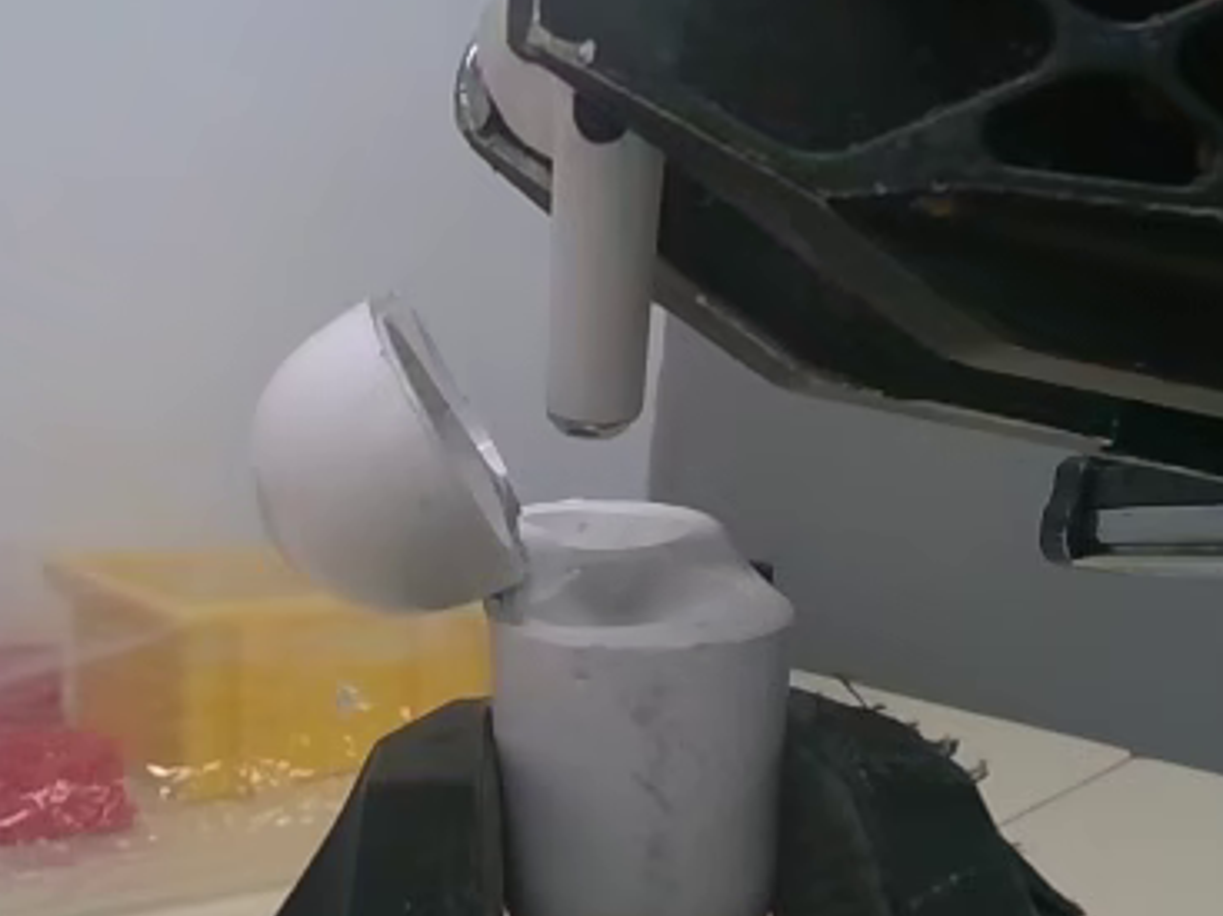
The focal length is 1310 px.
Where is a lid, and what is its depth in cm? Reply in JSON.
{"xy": [384, 494], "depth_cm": 7.6}
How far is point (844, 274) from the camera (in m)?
0.071
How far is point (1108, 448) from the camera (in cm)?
10.3
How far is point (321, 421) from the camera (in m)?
0.076
